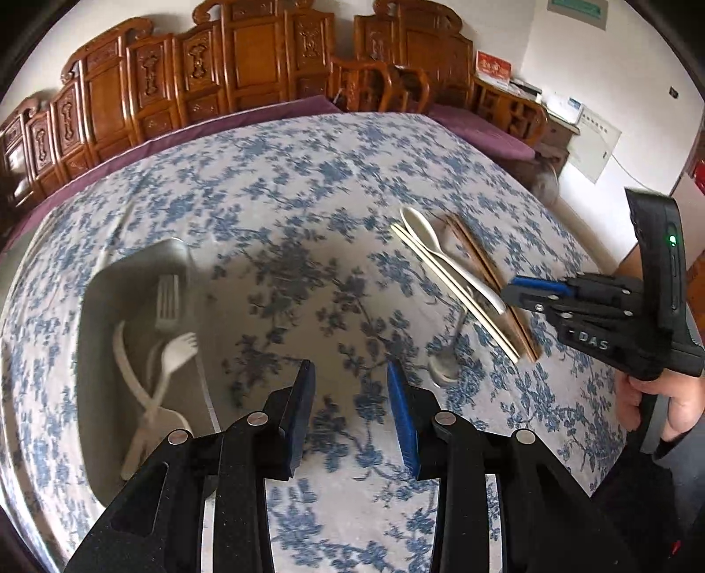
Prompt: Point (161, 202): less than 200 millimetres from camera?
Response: No

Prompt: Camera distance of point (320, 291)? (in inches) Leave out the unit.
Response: 9.6

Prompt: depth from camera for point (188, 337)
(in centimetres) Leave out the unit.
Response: 19.0

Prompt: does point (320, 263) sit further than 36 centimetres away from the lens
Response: No

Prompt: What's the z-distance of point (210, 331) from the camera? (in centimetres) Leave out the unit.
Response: 20.6

